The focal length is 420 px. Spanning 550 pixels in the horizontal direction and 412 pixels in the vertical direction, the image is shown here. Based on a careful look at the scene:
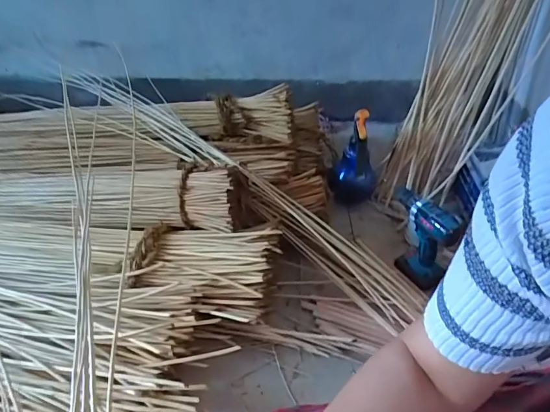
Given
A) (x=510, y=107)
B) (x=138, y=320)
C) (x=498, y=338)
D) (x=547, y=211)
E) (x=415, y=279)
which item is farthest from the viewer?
(x=510, y=107)

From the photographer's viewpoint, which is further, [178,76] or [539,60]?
[178,76]

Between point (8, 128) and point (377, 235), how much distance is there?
3.568 ft

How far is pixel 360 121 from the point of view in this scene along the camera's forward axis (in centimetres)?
109.1

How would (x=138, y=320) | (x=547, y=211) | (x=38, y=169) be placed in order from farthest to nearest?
1. (x=38, y=169)
2. (x=138, y=320)
3. (x=547, y=211)

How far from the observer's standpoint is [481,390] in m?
0.375

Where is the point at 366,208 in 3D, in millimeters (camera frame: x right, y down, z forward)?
(274, 9, 1242)

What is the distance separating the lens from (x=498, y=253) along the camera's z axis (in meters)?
0.285

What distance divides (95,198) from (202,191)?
0.280 meters

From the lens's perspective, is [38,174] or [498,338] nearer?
[498,338]

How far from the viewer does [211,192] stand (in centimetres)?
89.4

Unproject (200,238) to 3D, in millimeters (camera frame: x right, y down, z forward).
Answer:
(-164, 71, 918)

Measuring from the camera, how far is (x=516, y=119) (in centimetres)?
127.6

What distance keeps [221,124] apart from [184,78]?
317mm

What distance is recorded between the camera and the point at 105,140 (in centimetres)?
113.5

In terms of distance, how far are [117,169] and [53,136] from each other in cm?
27.2

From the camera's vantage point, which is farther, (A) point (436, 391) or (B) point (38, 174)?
(B) point (38, 174)

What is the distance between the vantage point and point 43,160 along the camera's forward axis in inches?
44.38

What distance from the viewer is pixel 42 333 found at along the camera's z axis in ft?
2.559

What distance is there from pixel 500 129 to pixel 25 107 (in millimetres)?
1402

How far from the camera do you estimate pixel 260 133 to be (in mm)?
1161

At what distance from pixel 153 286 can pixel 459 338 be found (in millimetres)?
664

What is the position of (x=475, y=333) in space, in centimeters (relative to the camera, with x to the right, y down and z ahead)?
(15.4, 9.8, 32.0)
